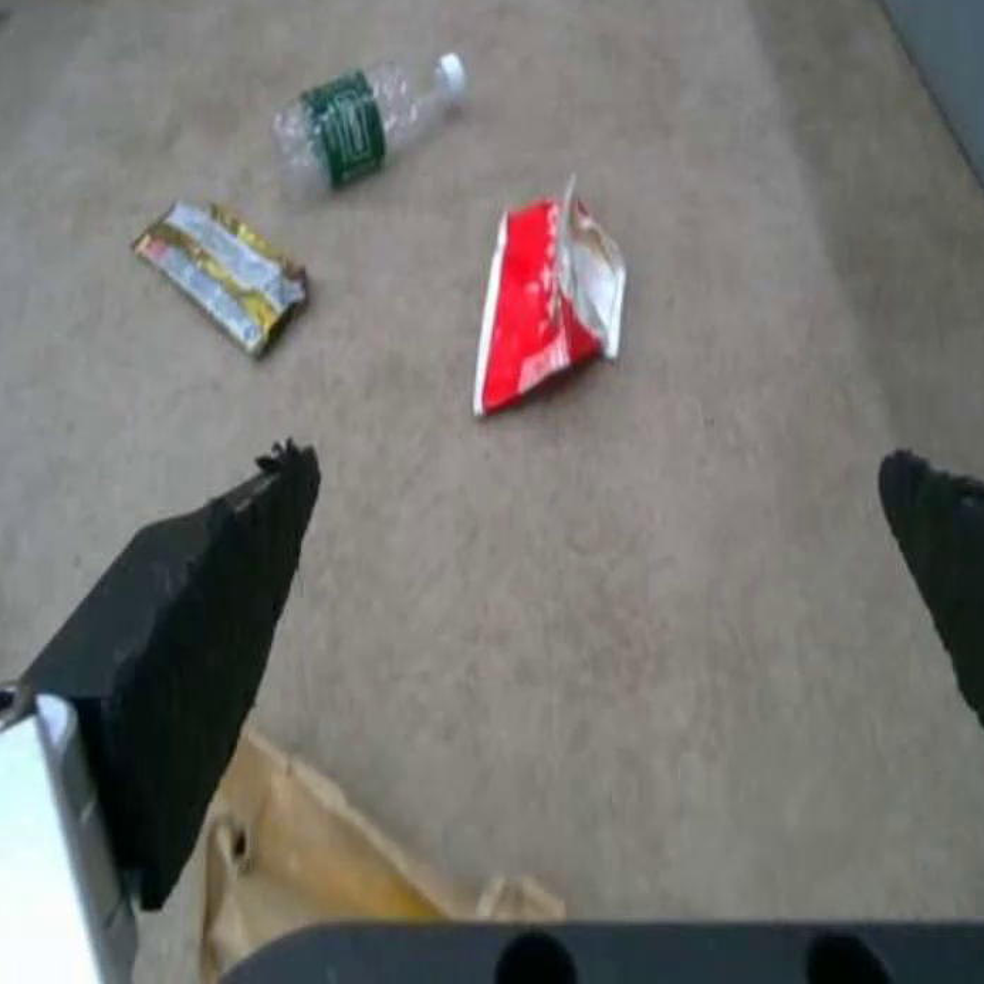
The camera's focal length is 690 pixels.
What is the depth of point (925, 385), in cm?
43.3
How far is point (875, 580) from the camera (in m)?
0.369
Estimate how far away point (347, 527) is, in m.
0.425
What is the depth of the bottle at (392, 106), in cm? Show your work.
Actual size ≈ 17.9 cm
Edges: (280, 160), (465, 72)
Size in pixels = √((465 − 280)² + (160 − 72)²) = 205 px
Distance = focal length × actual size ÷ size in pixels = 690 × 17.9 ÷ 205 = 60.2 cm
